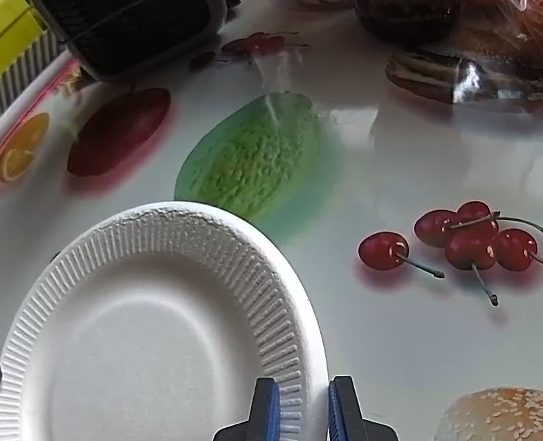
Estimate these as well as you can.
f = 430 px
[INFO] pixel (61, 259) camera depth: 19.1 centimeters
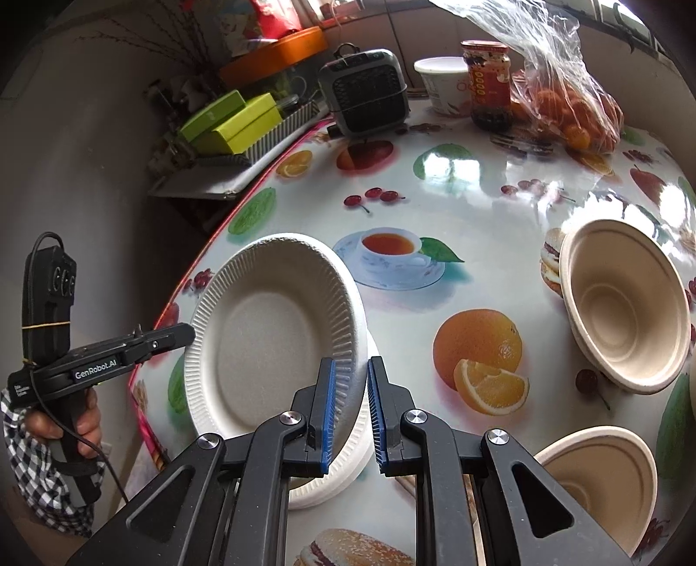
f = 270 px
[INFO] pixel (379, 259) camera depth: 23.7 centimeters
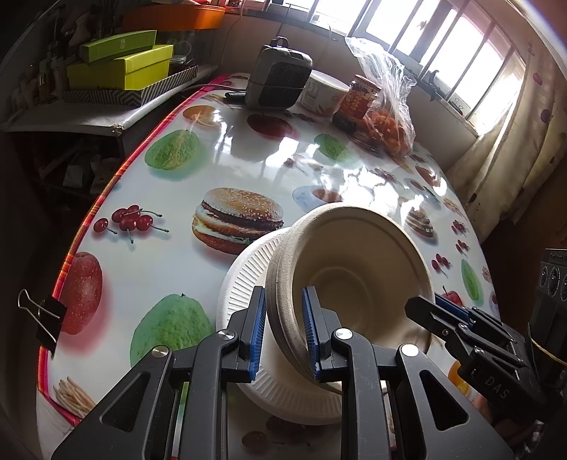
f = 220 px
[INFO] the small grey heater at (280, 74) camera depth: 30.2 centimeters
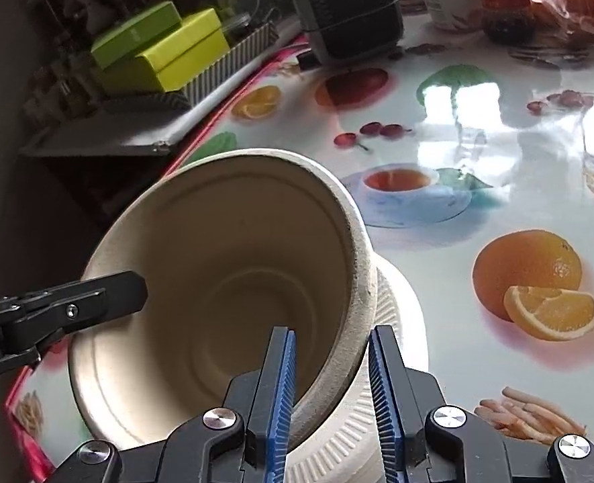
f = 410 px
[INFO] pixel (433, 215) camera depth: 26.3 centimeters
